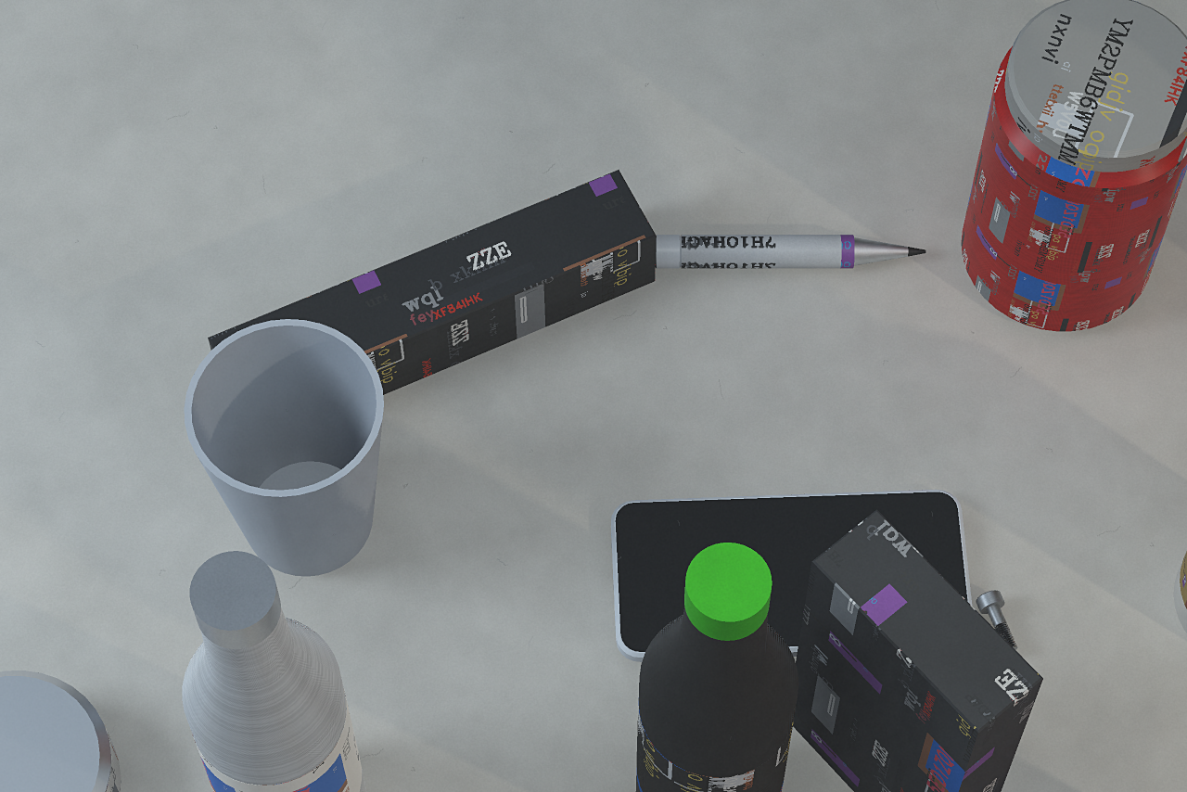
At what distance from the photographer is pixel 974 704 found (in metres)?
1.02

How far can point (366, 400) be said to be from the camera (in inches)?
46.23

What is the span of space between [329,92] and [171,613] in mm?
276

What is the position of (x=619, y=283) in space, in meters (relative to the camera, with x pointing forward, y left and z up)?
(1.281, -0.012, 0.051)

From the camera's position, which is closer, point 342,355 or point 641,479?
point 342,355

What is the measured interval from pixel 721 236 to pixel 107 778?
1.219 ft

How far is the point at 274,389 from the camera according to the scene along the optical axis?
3.935 ft

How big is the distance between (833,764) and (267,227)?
36.7 cm

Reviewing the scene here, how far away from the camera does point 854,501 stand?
123.5cm

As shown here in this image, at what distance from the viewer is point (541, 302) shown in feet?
4.14

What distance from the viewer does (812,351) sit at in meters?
1.28

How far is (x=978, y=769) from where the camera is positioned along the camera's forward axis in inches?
42.10

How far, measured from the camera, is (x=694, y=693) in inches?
40.32

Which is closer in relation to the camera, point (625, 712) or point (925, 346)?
point (625, 712)

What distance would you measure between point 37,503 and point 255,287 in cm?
14.2

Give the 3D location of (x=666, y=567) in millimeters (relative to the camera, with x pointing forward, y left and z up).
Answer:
(1221, -32, -74)

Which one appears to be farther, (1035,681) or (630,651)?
(630,651)
